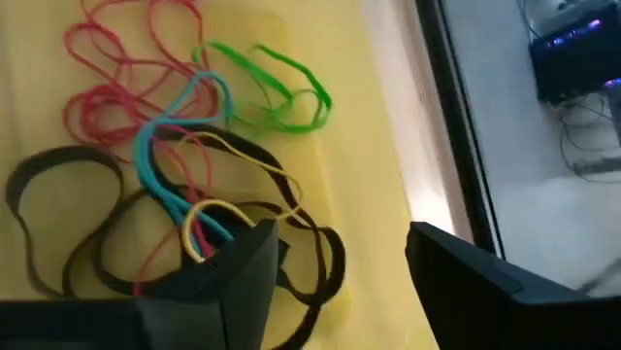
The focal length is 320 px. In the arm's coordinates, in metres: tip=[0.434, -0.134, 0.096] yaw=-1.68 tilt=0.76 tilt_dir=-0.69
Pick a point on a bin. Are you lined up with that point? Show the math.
Bin: at (342, 160)
Going straight down, the gripper lands at: (257, 241)
Error right in the image ≈ 0.062 m
Error up in the image ≈ 0.061 m
Image right, in the arm's axes = (cos(yaw), sin(yaw)) = (cos(-1.68), sin(-1.68)) = (-0.109, -0.994)
Image up, in the arm's axes = (-sin(yaw), cos(yaw)) = (0.994, -0.109)
Move = error right · image right + error up · image up = 0.062 · (-0.109, -0.994) + 0.061 · (0.994, -0.109) = (0.054, -0.068) m
New position = tip + move = (0.434, -0.134) + (0.054, -0.068) = (0.488, -0.202) m
Length of the move = √(0.054² + (-0.068)²) = 0.087 m
Lined up (within 0.02 m)? 0.087 ≥ 0.02, so no
